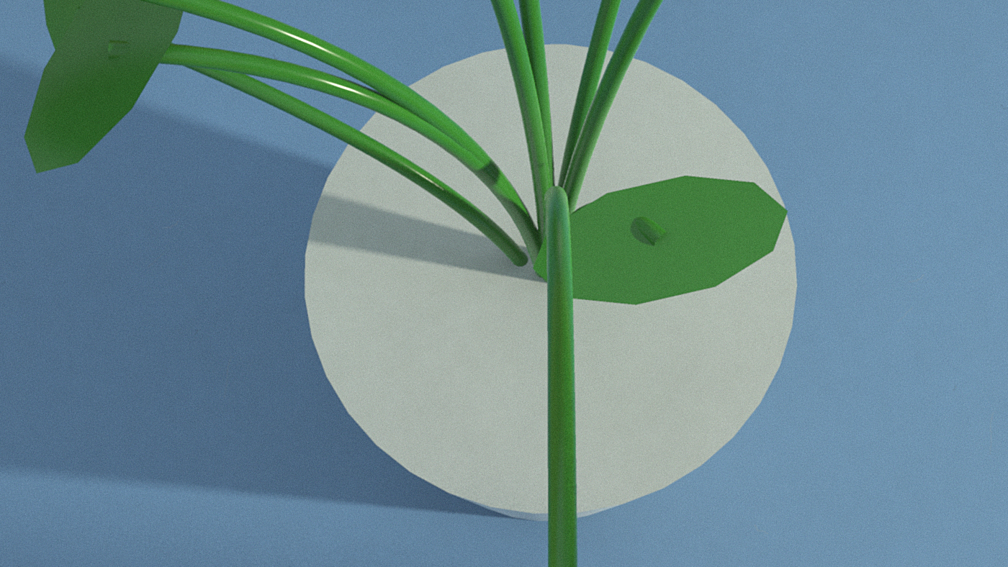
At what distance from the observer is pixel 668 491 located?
0.602 m

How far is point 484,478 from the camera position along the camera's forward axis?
492mm

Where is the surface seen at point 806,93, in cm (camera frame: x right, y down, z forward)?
(9.4, -5.9, 63.8)

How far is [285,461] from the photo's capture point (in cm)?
60.6

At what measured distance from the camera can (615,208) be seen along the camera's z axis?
0.418 m

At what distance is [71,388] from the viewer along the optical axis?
0.613 m

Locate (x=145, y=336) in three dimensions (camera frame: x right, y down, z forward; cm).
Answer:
(-10.8, 1.6, 61.8)

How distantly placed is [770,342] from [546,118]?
0.358 ft

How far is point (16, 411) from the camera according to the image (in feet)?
2.006

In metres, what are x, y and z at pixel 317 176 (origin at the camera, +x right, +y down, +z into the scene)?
(-0.058, -0.033, 0.632)

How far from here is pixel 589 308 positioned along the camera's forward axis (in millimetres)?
504

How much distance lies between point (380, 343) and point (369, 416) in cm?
1.9

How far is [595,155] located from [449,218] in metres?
0.040

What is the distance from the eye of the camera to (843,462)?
60.4 centimetres

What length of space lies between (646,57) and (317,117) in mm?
200

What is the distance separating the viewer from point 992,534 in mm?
597

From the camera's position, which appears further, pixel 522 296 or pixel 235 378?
pixel 235 378

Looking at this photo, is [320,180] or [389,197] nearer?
[389,197]

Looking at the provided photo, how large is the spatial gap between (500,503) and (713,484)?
12.9 cm

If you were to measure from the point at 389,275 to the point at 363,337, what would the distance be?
17 millimetres

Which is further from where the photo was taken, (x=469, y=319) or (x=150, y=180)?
(x=150, y=180)
